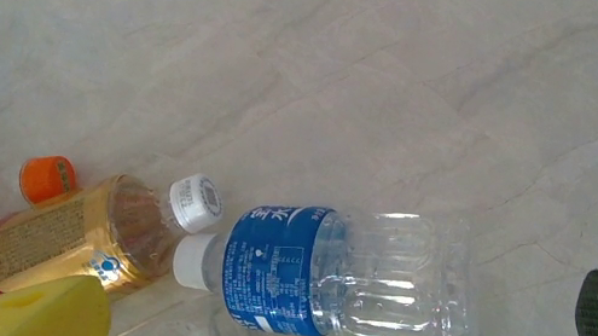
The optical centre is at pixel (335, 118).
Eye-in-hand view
In millimetres, how far is the blue-labelled bottle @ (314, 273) from the fingertips along x, y and z, given camera axes x forward, y left, z up? Positive values mean it lies in that axis's positive direction from the fingertips.
(125, 11, -36)
